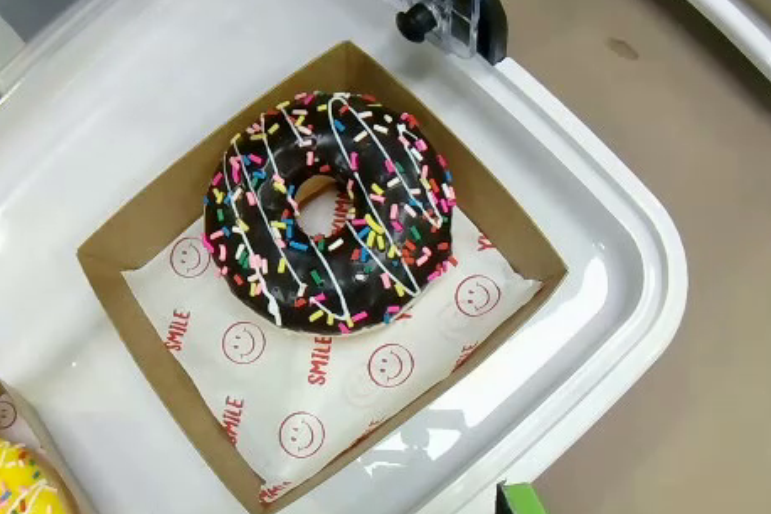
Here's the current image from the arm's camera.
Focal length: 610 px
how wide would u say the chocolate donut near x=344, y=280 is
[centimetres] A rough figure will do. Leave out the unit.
9
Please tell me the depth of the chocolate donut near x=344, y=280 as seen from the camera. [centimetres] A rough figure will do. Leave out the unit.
21
